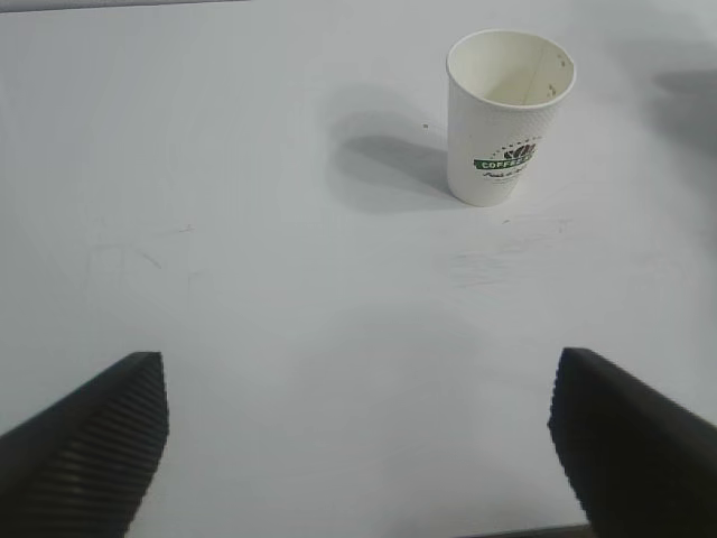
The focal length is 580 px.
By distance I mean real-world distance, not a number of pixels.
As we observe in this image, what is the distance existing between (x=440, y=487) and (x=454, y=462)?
0.017 m

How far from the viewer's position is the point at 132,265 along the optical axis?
1.404ft

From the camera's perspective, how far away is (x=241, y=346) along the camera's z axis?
38.8 cm

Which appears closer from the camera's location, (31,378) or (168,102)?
(31,378)

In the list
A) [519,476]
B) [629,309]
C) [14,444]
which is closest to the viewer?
[14,444]

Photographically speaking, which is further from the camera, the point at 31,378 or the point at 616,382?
the point at 31,378

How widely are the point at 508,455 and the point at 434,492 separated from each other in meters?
0.050

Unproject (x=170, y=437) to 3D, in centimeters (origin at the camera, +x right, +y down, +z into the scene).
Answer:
(-11.7, 11.1, 35.1)

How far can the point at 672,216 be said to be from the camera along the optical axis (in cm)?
46.1

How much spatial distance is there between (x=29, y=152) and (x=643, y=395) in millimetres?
530

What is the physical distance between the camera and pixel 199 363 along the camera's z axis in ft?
1.248

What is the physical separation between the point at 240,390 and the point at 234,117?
0.267 meters

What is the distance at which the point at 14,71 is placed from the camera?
1.835 feet

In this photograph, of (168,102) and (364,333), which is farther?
(168,102)

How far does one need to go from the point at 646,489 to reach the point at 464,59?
1.220 feet

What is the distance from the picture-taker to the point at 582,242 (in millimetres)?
446

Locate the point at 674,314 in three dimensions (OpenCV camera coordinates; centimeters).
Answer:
(21.6, 4.3, 40.6)

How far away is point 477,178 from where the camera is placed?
0.437 m

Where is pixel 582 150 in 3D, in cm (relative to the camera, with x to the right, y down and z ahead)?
(18.9, -8.9, 50.6)

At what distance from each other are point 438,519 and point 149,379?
260 millimetres

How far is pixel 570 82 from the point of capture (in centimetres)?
38.6

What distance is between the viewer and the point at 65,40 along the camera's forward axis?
1.934ft

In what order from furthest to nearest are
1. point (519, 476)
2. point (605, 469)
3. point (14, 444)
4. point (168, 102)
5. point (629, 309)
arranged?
point (168, 102) → point (629, 309) → point (519, 476) → point (605, 469) → point (14, 444)
